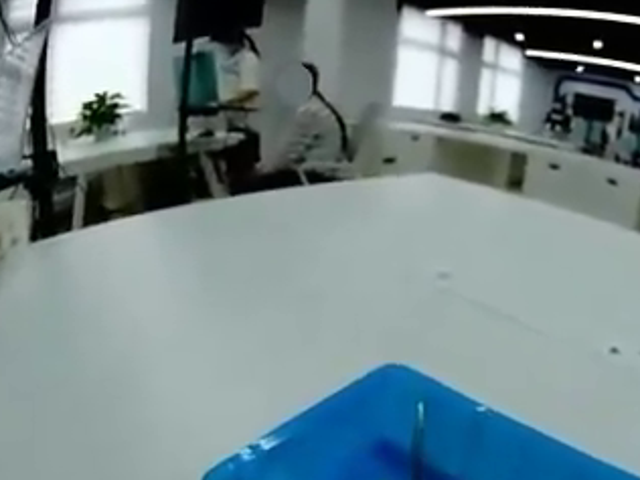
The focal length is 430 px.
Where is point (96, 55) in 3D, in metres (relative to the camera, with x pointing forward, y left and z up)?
(3.749, 2.407, 1.954)

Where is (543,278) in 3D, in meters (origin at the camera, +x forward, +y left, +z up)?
(0.456, -0.264, -0.042)

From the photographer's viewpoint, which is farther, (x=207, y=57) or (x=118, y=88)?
(x=118, y=88)

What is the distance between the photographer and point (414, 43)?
5.101m

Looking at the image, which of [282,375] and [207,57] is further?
[207,57]

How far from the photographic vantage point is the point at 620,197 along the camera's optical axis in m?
2.023

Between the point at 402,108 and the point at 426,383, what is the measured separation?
548.2cm

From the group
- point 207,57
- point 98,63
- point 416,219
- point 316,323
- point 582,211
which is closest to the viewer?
point 316,323

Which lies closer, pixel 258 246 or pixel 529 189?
pixel 258 246

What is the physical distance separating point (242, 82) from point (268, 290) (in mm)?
2389

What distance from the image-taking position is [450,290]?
421 millimetres

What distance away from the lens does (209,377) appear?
28.5cm

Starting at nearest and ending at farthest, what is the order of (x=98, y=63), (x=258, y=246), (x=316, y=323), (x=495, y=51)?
(x=316, y=323) → (x=258, y=246) → (x=98, y=63) → (x=495, y=51)

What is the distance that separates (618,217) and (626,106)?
3474 millimetres

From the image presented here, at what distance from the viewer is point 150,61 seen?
4140 mm

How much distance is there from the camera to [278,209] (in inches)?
28.15

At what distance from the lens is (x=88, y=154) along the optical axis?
1893 mm

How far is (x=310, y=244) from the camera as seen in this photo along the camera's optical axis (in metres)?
0.549

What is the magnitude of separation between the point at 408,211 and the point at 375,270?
0.903 ft

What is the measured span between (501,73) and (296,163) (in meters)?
4.299

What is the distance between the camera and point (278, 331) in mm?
346

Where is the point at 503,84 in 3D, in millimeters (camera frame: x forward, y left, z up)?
(5266, -2413, 2241)

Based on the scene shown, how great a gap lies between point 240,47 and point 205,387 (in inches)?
103.84
